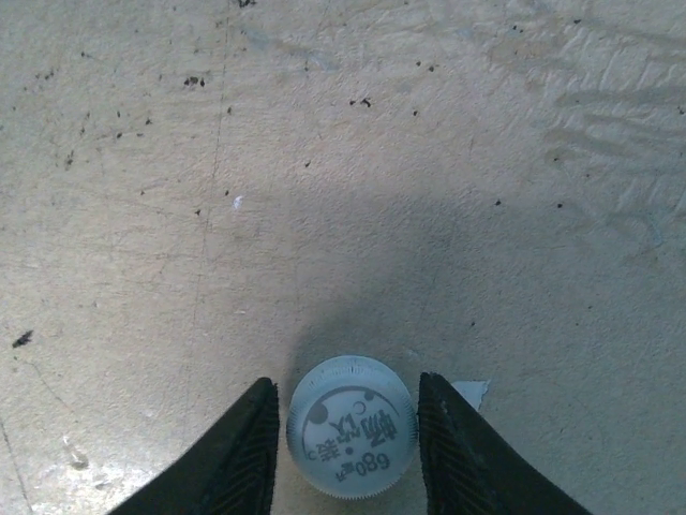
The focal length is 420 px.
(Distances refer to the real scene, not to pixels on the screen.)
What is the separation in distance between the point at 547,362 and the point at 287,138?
0.087 m

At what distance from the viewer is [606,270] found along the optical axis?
0.347ft

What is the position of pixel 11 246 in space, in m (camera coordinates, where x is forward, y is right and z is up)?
(0.107, -0.086, 0.002)

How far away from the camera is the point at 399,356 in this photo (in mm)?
105

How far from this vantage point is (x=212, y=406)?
0.343 ft

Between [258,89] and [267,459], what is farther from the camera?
[258,89]

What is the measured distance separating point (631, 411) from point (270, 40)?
0.433 feet

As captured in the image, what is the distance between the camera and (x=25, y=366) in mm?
105

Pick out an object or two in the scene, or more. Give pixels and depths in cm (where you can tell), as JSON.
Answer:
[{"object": "pale bottle cap", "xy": [352, 425], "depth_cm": 9.1}, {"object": "small white scrap", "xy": [467, 392]}]

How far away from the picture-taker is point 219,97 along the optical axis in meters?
0.109

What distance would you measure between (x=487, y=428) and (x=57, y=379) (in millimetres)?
103

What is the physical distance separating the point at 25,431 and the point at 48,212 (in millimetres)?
55

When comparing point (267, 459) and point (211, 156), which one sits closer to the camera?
point (267, 459)

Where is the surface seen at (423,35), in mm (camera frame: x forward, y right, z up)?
(109, 21, 57)

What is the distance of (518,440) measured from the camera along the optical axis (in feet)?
0.339

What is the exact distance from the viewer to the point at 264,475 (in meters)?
0.083

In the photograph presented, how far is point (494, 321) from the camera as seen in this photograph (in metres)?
0.105
